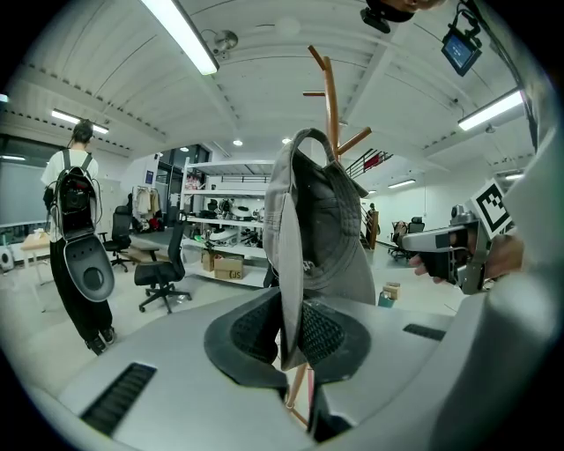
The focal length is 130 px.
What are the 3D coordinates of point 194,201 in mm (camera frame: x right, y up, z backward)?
(-4346, 1142, -5991)

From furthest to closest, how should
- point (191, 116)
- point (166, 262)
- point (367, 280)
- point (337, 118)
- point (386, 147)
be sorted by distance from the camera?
point (386, 147) > point (191, 116) > point (166, 262) > point (337, 118) > point (367, 280)

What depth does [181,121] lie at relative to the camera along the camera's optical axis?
1.876 meters

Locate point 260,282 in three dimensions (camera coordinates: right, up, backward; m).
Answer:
(-0.293, -0.848, -1.825)

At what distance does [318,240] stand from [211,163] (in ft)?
7.165

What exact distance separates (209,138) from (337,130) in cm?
318.6

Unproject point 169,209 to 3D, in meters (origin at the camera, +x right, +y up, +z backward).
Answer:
(-4.637, 0.615, -4.616)

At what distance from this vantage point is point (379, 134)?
6.473 ft

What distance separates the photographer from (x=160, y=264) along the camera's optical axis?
1104mm

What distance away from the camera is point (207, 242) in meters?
1.818

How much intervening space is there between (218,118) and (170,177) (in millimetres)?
4209

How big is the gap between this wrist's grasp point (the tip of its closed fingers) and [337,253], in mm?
76

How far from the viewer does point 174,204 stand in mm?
4846

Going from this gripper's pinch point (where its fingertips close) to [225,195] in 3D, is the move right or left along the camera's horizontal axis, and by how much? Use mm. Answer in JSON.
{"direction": "left", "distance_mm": 921}

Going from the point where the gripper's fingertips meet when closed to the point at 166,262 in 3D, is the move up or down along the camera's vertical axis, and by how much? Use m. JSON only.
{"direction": "down", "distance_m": 0.386}

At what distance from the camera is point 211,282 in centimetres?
196.1

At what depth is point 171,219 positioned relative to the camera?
4743mm

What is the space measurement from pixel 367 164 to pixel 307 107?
4289 mm

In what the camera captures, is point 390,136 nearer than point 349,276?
No

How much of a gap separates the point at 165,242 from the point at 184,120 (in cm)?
300.1

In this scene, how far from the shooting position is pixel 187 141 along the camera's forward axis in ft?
7.960

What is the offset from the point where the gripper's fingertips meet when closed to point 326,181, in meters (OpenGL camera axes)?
(0.051, 0.108, -0.054)

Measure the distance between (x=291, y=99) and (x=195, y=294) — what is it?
3.189 m

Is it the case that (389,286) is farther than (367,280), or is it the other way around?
(389,286)

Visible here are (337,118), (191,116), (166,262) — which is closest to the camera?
(337,118)

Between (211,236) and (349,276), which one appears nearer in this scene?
(349,276)

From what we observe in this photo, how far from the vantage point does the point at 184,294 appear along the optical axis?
143.9 centimetres
